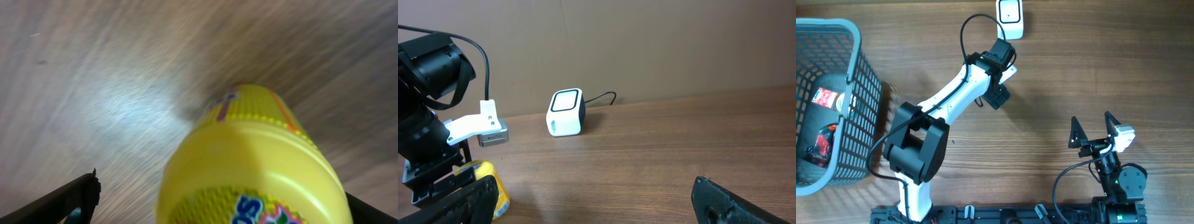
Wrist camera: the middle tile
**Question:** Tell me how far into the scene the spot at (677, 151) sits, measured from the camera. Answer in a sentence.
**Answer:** Measured from the camera, the spot at (677, 151) is 0.388 m away.

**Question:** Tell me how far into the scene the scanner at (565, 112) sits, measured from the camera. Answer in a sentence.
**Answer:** Measured from the camera, the scanner at (565, 112) is 0.516 m away.

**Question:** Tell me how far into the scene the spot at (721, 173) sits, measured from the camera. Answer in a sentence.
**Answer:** Measured from the camera, the spot at (721, 173) is 0.319 m away.

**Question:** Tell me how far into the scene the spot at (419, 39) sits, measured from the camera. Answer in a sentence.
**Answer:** Measured from the camera, the spot at (419, 39) is 0.237 m away.

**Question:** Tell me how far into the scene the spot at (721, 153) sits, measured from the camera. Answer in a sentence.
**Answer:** Measured from the camera, the spot at (721, 153) is 0.358 m away.

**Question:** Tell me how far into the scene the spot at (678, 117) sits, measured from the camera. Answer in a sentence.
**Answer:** Measured from the camera, the spot at (678, 117) is 0.496 m away.

